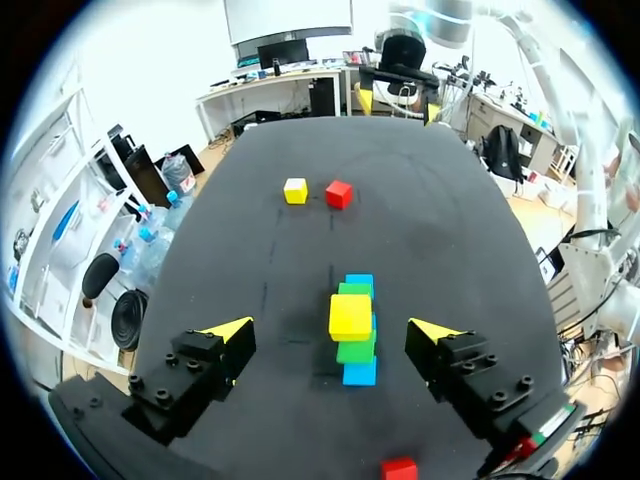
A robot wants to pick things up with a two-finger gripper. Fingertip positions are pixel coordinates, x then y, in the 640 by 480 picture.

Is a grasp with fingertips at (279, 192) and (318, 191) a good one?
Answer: Yes

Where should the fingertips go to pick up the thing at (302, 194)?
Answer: [[282, 195], [312, 195]]

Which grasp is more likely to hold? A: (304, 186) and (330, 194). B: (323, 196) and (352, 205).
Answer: B

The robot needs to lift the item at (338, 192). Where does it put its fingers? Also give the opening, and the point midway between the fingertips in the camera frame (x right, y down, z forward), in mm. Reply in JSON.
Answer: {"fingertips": [[322, 202], [354, 196]], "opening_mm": 54, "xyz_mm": [14, -74, 337]}

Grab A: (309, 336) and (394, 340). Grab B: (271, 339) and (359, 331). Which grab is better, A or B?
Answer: A

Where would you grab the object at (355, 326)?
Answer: [[319, 334], [384, 333]]

